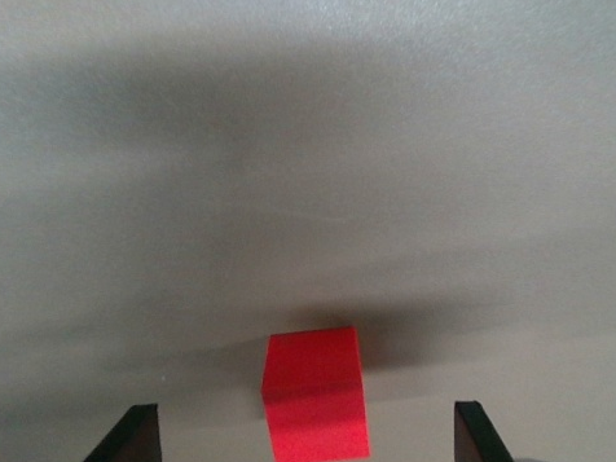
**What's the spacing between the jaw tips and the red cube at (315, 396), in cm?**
Approx. 0.9cm

